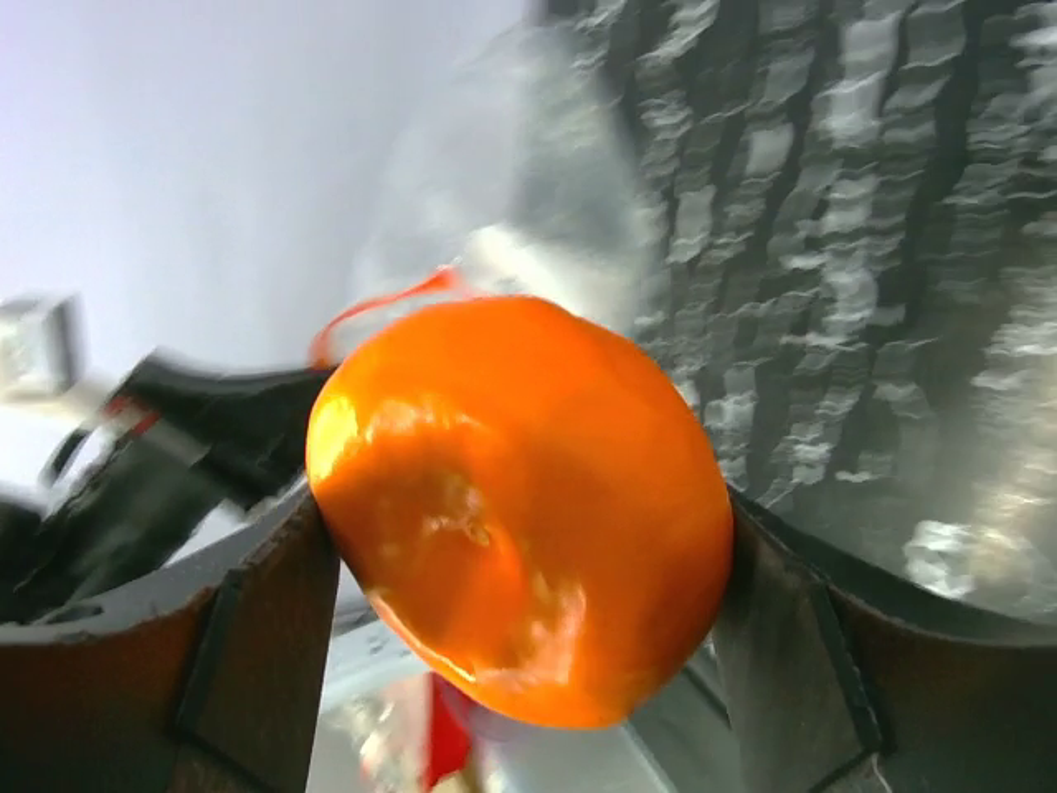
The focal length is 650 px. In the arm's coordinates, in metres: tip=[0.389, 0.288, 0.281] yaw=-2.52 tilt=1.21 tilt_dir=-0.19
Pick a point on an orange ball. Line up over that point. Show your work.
Orange ball: pixel (516, 479)
Going straight down, the gripper lands: right of the image
Error right in the image ≈ 0.043 m, ignoring height (the point only appears left of the landing spot because of the viewpoint)
Error up in the image ≈ 0.014 m
Image right, in the arm's axes = (cos(yaw), sin(yaw)) = (cos(-2.52), sin(-2.52)) = (-0.813, -0.582)
Image up, in the arm's axes = (-sin(yaw), cos(yaw)) = (0.582, -0.813)
Move = error right · image right + error up · image up = 0.043 · (-0.813, -0.582) + 0.014 · (0.582, -0.813) = (-0.027, -0.036) m
New position = tip + move = (0.389, 0.288) + (-0.027, -0.036) = (0.362, 0.252) m
Length of the move = √((-0.027)² + (-0.036)²) = 0.045 m
Lined up to begin with (within 0.02 m)? 0.045 ≥ 0.02, so no
